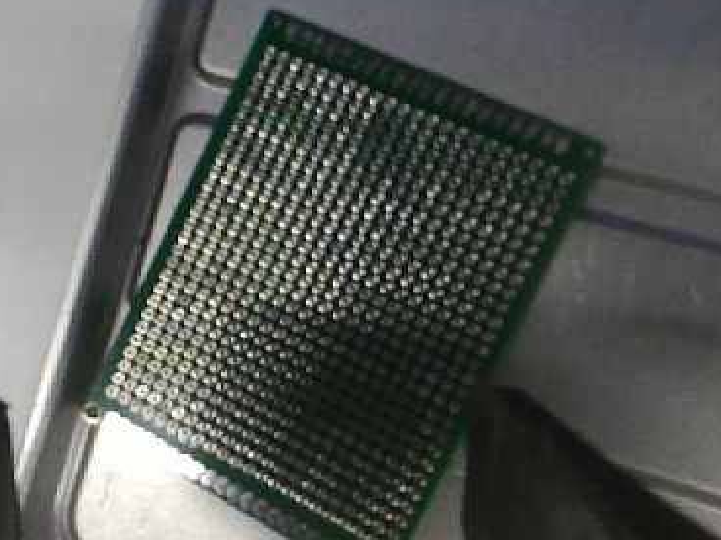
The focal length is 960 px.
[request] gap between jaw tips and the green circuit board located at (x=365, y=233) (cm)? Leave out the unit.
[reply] 5.6
